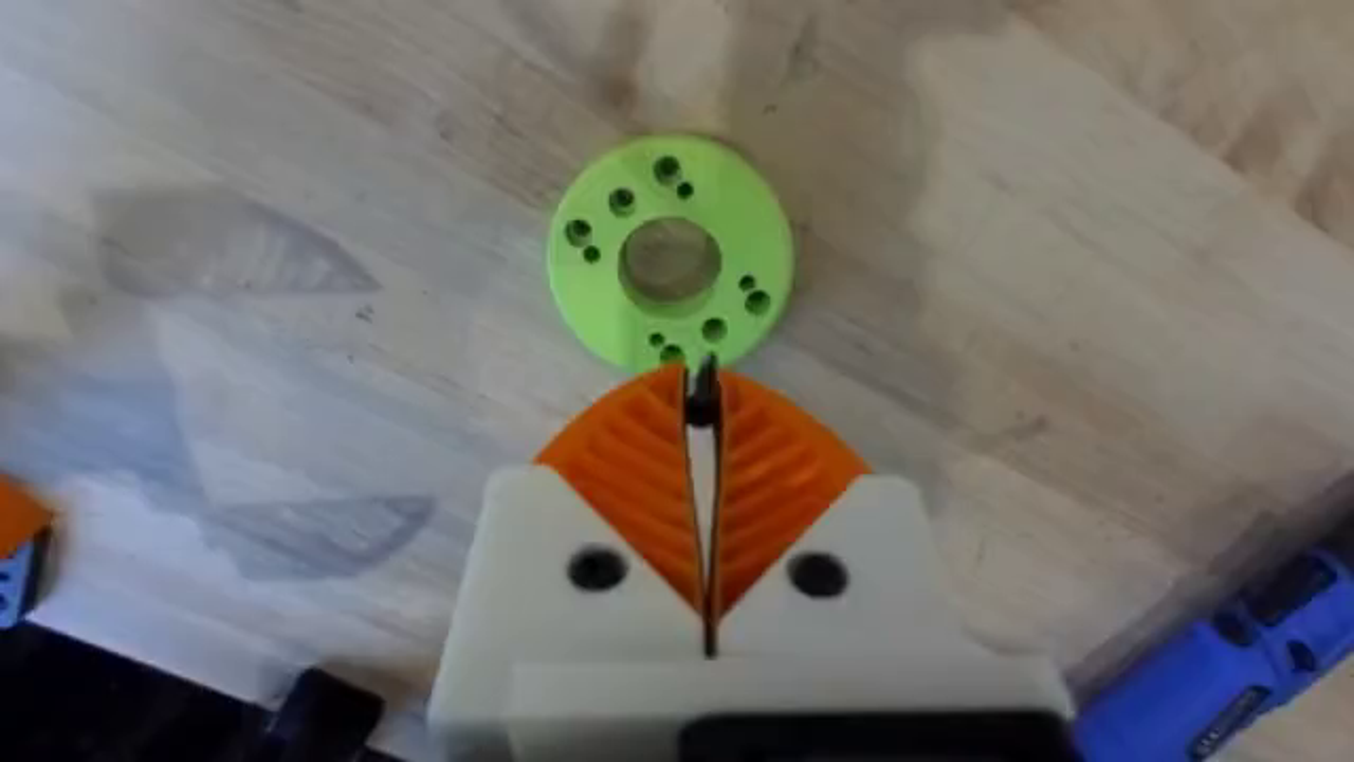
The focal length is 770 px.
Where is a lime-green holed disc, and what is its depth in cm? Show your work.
Pixel: (669, 178)
Opposite edges: (549, 252), (792, 252)
Span in the image = 792 - 549 = 243 px
Actual span ~ 8.7 cm
Distance = focal length * actual span / span in the image = 770 * 8.7 / 243 = 27.6 cm
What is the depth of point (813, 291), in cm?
30.2
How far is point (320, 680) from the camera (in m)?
0.395
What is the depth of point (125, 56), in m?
0.264
